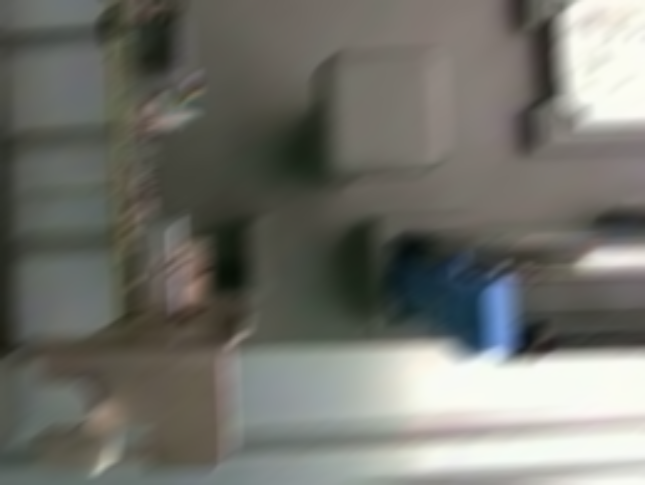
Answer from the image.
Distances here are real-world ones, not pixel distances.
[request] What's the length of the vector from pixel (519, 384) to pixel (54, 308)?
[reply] roughly 18.0 centimeters
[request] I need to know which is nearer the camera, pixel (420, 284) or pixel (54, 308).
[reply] Pixel (420, 284) is nearer.
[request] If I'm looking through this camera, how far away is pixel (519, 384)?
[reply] That's 38.2 centimeters.
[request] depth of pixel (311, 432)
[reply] Depth: 37.5 centimeters.
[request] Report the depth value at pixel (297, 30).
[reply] 36.4 centimeters, roughly.
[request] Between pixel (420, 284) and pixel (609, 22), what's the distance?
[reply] Close to 14.0 centimeters.
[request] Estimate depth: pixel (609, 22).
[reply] Pixel (609, 22) sits about 35.8 centimeters away.
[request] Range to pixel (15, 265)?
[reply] 36.0 centimeters from the camera.
